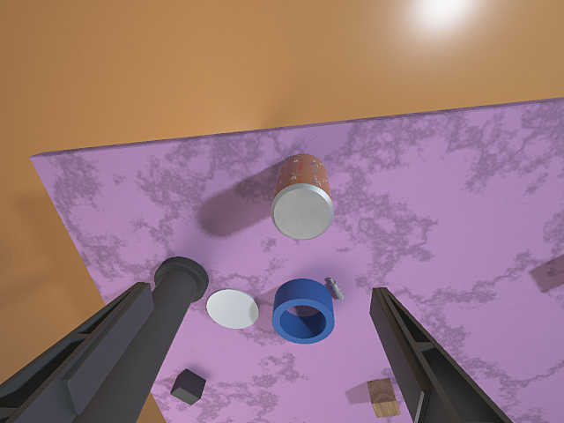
* **measured depth of the cube seen at 383,397:** 54.7 cm
* **d_depth(pixel 426,63, the coaster seen at 233,308):** 59.9 cm
* **3D dist the coaster seen at 233,308 to the can seen at 302,198:** 32.5 cm
* **estimated depth of the plug seen at 337,289:** 46.9 cm
